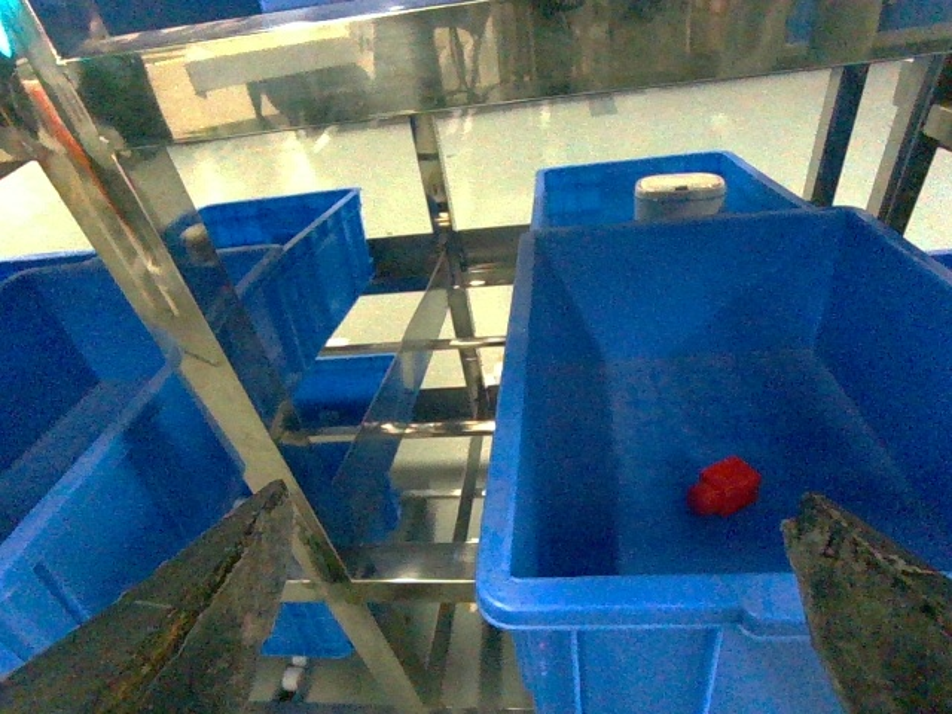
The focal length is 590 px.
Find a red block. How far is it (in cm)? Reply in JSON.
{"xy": [729, 487], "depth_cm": 48.5}
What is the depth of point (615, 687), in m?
0.305
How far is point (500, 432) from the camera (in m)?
0.368
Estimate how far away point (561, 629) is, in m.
0.276
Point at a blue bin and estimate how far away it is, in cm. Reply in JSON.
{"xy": [589, 194], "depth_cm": 103.5}
